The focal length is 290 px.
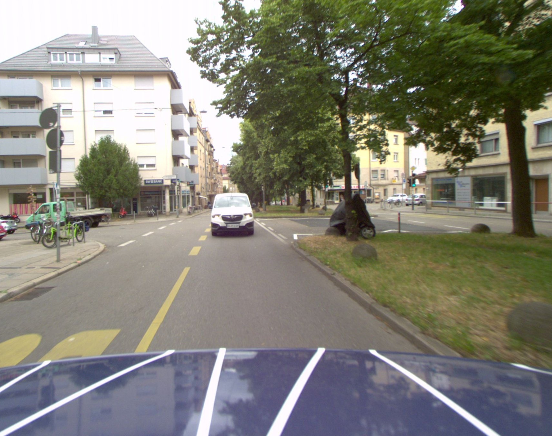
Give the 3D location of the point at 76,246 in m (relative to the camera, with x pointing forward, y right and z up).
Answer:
(10.27, -7.85, -1.16)

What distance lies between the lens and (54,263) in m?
6.75

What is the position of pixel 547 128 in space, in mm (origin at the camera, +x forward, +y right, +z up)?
(20540, 15755, 5466)

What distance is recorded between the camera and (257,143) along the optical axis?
28.1m

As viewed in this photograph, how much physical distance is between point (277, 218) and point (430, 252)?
1425 cm

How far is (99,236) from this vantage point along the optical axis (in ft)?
46.2

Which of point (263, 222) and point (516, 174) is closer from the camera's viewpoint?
point (516, 174)

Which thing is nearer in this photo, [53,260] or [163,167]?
[53,260]

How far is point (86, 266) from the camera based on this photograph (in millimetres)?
7300

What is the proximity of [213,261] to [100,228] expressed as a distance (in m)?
16.4

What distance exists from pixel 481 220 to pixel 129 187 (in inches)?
1007

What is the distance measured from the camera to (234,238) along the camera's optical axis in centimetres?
1182

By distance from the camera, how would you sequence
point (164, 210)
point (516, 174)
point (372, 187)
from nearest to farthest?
point (516, 174)
point (164, 210)
point (372, 187)

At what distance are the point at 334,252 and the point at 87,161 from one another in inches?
972

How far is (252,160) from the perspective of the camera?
2933 centimetres

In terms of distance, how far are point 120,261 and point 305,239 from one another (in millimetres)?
6125

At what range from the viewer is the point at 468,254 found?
7.52m

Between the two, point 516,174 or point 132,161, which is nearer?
point 516,174

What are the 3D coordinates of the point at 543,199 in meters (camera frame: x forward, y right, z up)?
(21.20, 15.84, 1.23)

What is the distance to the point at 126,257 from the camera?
8.53 metres

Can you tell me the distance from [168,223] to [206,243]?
12.3 meters

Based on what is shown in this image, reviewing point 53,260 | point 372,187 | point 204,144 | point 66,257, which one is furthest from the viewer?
point 204,144

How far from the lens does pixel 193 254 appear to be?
8.56 metres
